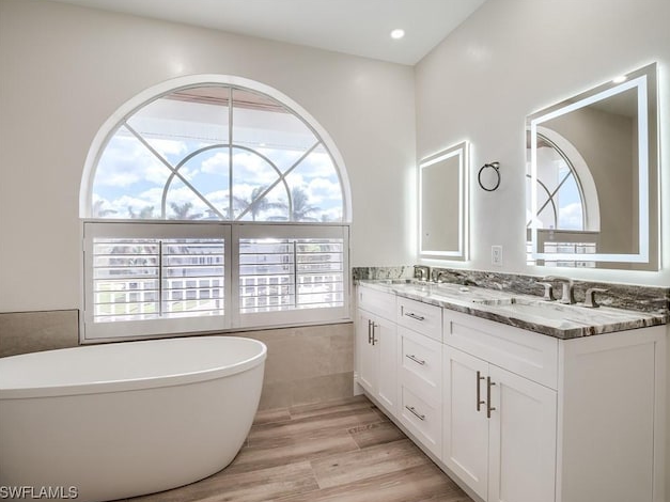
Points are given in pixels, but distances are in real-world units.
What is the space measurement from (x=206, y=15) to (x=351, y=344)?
104 inches

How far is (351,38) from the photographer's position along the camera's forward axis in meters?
2.63

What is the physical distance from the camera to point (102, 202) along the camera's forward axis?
2.45 meters

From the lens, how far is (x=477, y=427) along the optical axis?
1.54m

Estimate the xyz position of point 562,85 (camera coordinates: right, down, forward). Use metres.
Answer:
(1.18, -0.85, 1.77)

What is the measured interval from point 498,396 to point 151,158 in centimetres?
264

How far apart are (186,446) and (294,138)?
2.25 meters

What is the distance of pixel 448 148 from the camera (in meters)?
2.60

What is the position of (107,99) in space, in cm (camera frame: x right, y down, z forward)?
(-152, -101, 232)

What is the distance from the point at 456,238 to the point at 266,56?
1.99 m

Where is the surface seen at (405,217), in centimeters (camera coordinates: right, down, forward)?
(62, -29, 301)

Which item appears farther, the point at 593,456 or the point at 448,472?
the point at 448,472

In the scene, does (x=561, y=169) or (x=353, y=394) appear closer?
(x=561, y=169)

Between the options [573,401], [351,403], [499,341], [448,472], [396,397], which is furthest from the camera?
[351,403]

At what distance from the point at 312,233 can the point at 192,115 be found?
127cm

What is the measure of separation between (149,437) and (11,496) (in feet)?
2.06

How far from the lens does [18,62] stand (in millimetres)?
2165

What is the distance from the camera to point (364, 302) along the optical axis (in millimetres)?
2709

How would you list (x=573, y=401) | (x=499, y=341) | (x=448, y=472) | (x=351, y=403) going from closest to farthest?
1. (x=573, y=401)
2. (x=499, y=341)
3. (x=448, y=472)
4. (x=351, y=403)

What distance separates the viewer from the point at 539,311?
158cm

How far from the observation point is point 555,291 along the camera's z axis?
5.82ft

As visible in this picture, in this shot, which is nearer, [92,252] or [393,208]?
[92,252]

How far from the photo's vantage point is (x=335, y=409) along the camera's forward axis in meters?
2.62
